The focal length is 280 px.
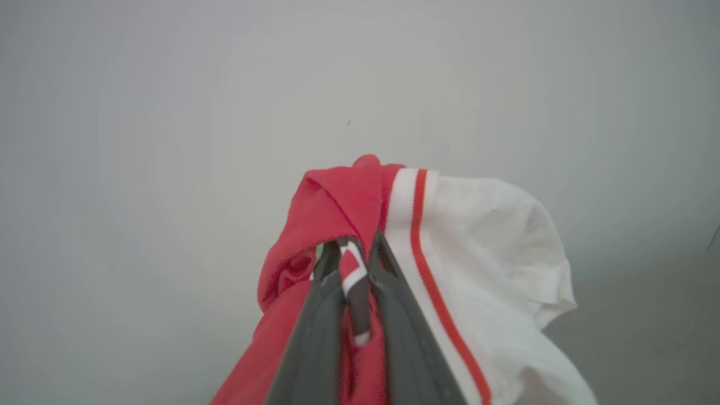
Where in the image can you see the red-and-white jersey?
(338,197)

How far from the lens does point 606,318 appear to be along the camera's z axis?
0.39m
